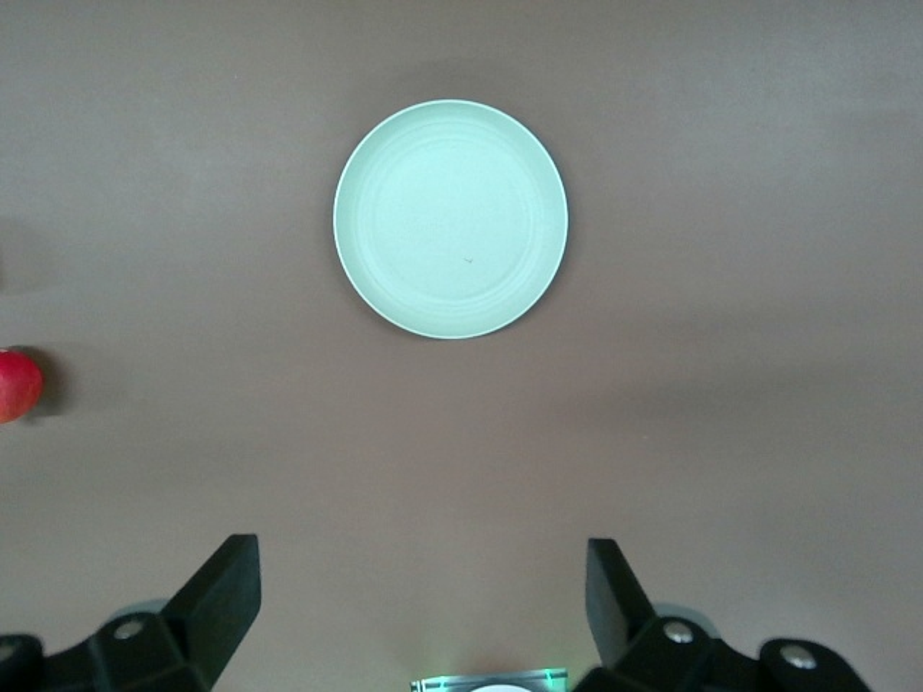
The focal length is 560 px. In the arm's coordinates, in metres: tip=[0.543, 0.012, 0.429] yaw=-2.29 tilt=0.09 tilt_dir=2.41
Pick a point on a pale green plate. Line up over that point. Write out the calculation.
Pale green plate: at (450, 208)
Where the gripper would land: (450, 322)
Error right in the picture ≈ 0.001 m
Error up in the picture ≈ 0.114 m
Picture right, in the arm's axes = (cos(yaw), sin(yaw)) = (cos(-2.29), sin(-2.29)) = (-0.659, -0.752)
Picture up, in the arm's axes = (-sin(yaw), cos(yaw)) = (0.752, -0.659)
Move = error right × picture right + error up × picture up = 0.001 × (-0.659, -0.752) + 0.114 × (0.752, -0.659) = (0.085, -0.076) m
New position = tip + move = (0.543, 0.012) + (0.085, -0.076) = (0.628, -0.064) m
Distance to move = √(0.085² + (-0.076)²) = 0.114 m
Lined up before the move (within 0.02 m)? 0.114 ≥ 0.02, so no
